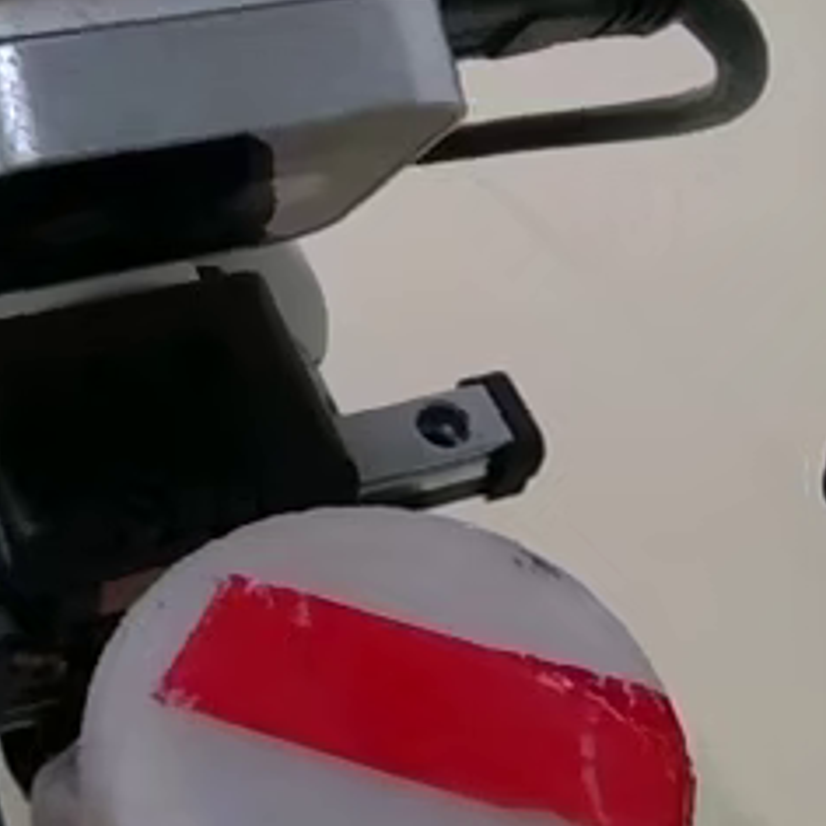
The red label strip — how long is it?
33mm
